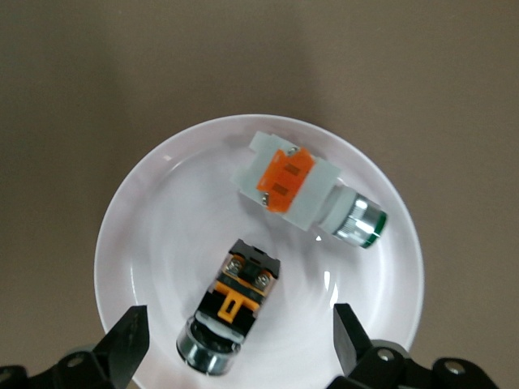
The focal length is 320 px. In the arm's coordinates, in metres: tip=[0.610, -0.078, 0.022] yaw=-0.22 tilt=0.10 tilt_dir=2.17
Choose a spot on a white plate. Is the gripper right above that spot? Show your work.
White plate: pixel (175, 216)
Spot straight below the gripper: (240, 309)
Error right in the image ~ -0.043 m
Error up in the image ~ 0.046 m
Image right, in the arm's axes = (cos(yaw), sin(yaw)) = (cos(-0.22), sin(-0.22)) = (0.976, -0.218)
Image up, in the arm's axes = (-sin(yaw), cos(yaw)) = (0.218, 0.976)
Move = error right * image right + error up * image up = -0.043 * (0.976, -0.218) + 0.046 * (0.218, 0.976) = (-0.032, 0.054) m
Target = tip + move = (0.610, -0.078) + (-0.032, 0.054) = (0.578, -0.024) m
Distance to move = sqrt((-0.032)**2 + 0.054**2) = 0.063 m
Lined up (within 0.02 m)? 0.063 >= 0.02, so no
